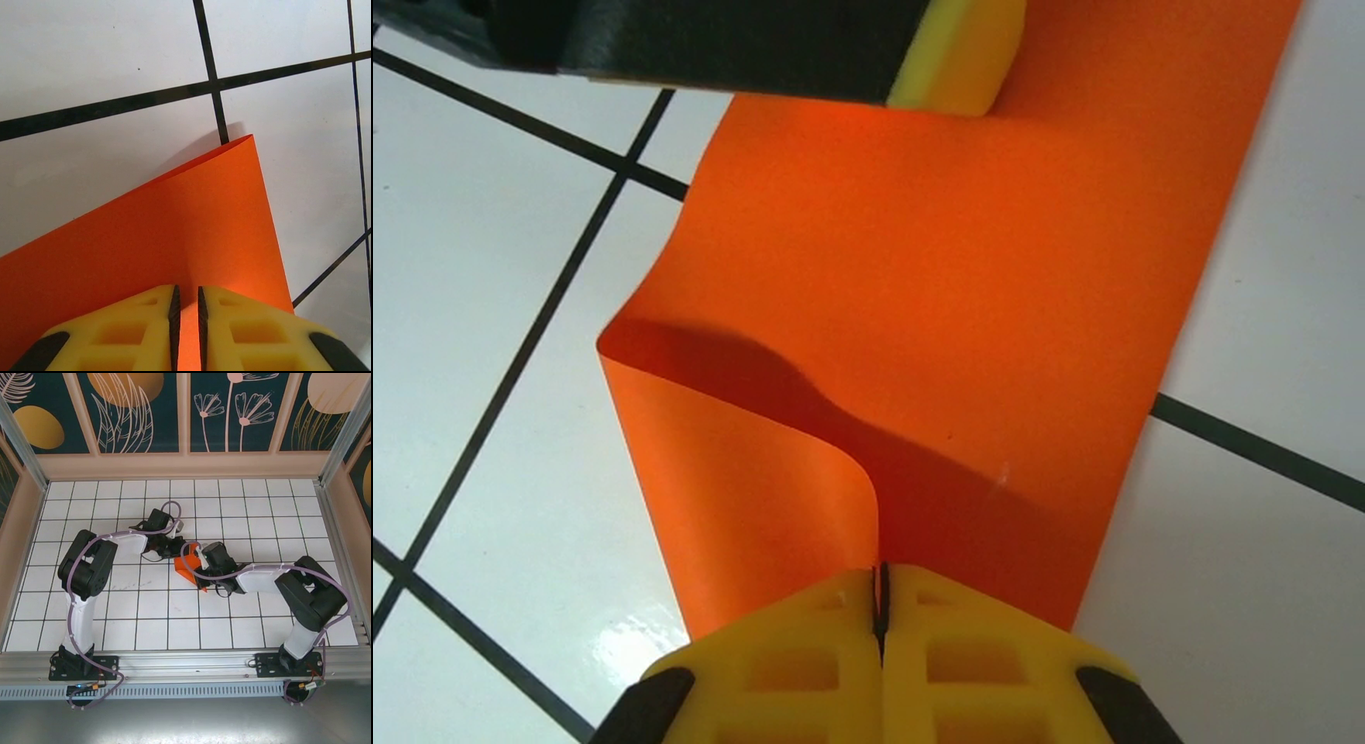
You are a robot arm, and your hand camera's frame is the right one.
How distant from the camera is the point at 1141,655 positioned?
9.2 centimetres

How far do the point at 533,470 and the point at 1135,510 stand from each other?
116 mm

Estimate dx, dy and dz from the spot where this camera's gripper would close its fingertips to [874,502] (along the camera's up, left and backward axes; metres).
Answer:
(0.013, 0.001, -0.011)

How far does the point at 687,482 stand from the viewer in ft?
0.366

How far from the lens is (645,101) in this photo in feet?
0.446

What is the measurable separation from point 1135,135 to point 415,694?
17.6 cm

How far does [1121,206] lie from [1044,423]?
0.039 metres

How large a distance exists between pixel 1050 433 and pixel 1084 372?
1.1 centimetres

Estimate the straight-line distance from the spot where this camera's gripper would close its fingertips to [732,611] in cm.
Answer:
2.9

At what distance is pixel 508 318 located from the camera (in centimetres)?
13.5

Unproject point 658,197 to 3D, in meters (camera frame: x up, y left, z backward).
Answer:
(0.039, 0.045, -0.130)

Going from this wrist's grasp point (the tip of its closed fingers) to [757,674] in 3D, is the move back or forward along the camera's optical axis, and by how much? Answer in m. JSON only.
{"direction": "back", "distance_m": 0.023}

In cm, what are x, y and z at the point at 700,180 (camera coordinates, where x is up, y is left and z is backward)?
(4.2, 3.5, -12.8)

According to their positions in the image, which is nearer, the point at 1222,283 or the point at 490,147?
the point at 1222,283

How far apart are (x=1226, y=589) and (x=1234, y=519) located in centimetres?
1.1

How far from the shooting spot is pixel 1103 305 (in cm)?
10.2

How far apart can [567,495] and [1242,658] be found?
0.122m

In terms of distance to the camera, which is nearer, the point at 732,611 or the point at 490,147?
the point at 732,611

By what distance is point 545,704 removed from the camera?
0.382 ft

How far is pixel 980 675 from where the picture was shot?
0.072 m

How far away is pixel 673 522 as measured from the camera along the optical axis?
11.2 cm

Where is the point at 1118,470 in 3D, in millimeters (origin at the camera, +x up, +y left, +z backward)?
(-15, -40, -97)

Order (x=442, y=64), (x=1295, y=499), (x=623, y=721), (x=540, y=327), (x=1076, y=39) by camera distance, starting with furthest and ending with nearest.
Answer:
1. (x=442, y=64)
2. (x=540, y=327)
3. (x=1076, y=39)
4. (x=1295, y=499)
5. (x=623, y=721)

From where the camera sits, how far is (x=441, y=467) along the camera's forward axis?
13.3 cm

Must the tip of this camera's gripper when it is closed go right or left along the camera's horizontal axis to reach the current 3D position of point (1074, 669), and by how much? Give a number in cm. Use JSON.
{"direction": "right", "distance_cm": 1.9}

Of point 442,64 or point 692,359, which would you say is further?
point 442,64

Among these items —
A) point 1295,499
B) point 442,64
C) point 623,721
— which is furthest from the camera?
point 442,64
